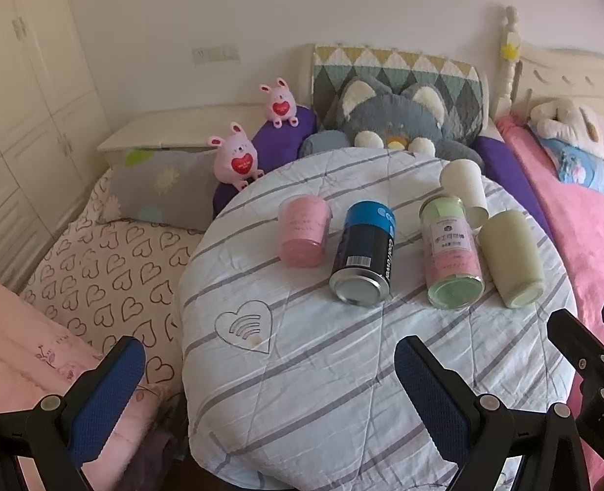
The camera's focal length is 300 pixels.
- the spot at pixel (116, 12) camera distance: 104.4 centimeters
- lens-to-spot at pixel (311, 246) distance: 34.3 centimeters
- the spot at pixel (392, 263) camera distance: 37.1 centimeters
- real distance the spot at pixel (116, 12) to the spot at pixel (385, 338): 191.0 centimeters
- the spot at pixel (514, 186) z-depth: 70.7 centimeters
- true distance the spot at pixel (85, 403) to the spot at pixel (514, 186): 96.5 centimeters
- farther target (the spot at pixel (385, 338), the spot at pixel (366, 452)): the spot at pixel (385, 338)
